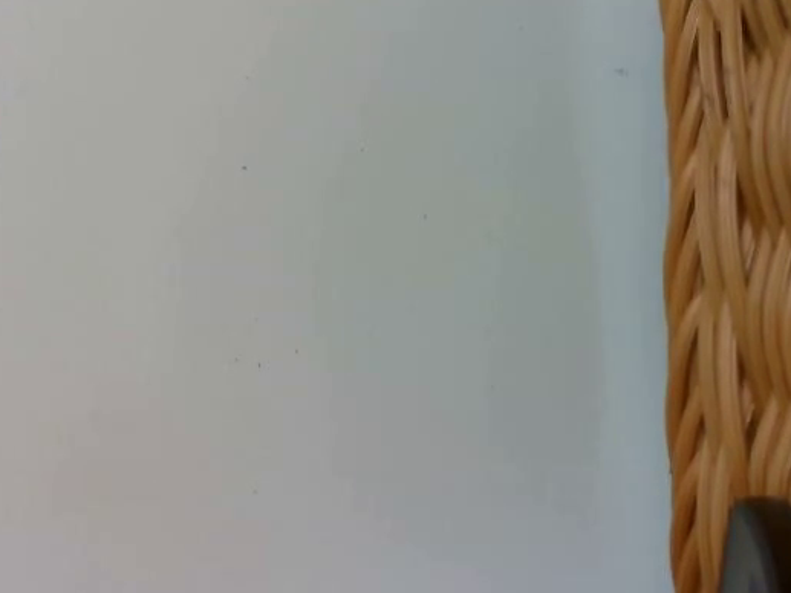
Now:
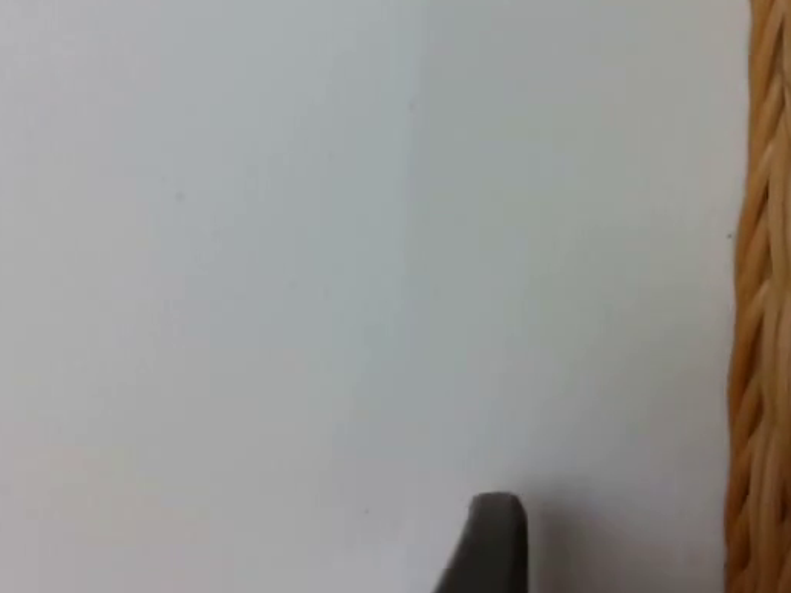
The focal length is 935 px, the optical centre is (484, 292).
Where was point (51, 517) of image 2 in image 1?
out of view
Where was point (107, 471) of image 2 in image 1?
out of view
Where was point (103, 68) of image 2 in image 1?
out of view
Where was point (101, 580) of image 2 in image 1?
out of view
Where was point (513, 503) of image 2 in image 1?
on the gripper
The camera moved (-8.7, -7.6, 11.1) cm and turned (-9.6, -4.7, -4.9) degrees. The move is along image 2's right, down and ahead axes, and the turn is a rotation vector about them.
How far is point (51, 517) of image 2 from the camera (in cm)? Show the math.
Match in image 1: out of view, so can't triangulate
Estimated depth ≈ 12.6 cm
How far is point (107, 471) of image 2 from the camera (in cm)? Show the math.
Match in image 1: out of view, so can't triangulate
Estimated depth ≈ 12.8 cm
